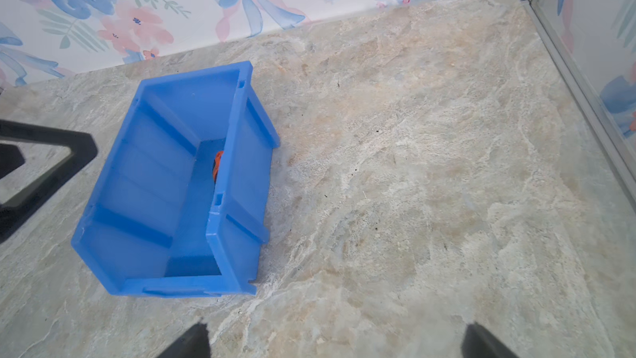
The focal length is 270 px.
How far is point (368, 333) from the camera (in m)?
0.276
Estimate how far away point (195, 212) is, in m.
0.376
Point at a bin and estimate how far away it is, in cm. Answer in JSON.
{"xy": [148, 195], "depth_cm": 33.1}
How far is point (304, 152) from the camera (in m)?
0.390
